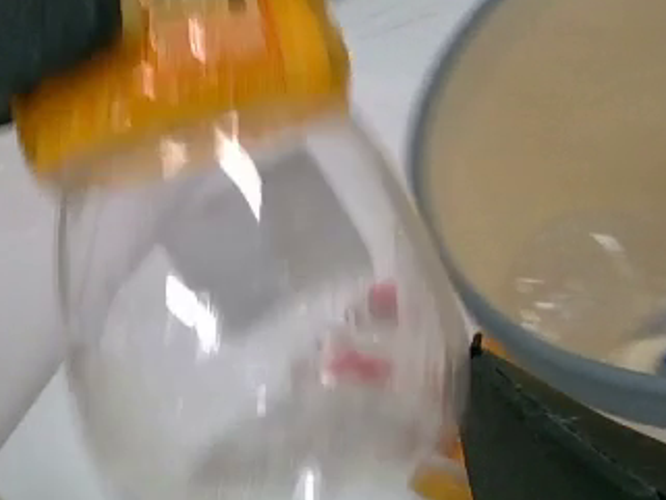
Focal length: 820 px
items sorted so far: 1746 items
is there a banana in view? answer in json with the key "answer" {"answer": "no"}
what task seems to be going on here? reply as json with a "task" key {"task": "moving a clear container near a round, grey-rimmed bin"}
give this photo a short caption clear container with an orange-yellow lid beside a round bin
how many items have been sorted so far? 1746 items
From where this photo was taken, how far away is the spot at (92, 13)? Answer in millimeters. 105 millimetres
